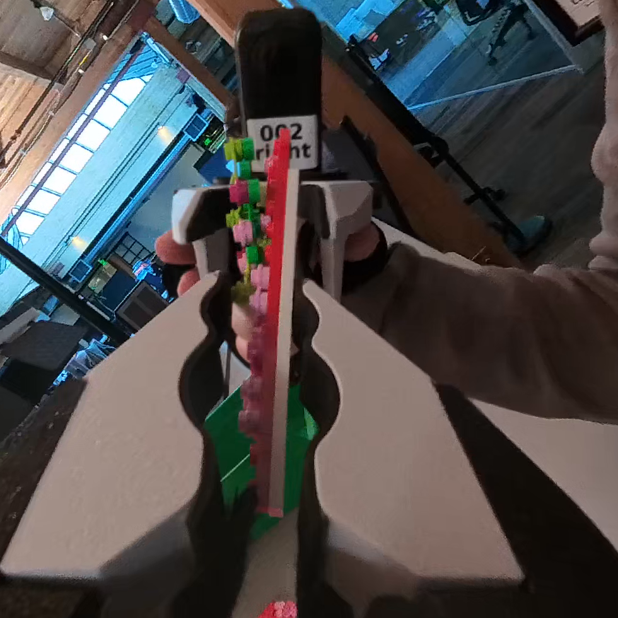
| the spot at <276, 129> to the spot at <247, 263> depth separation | 15 centimeters. |
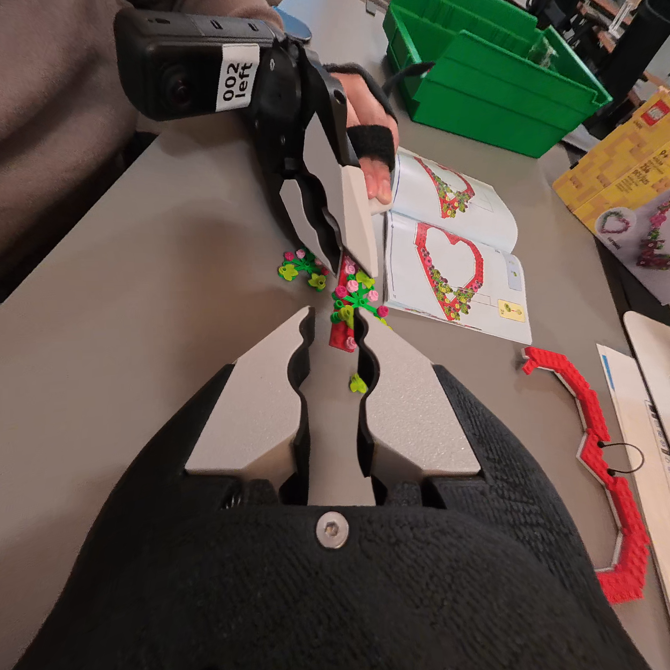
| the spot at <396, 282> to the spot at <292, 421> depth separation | 19 centimeters. |
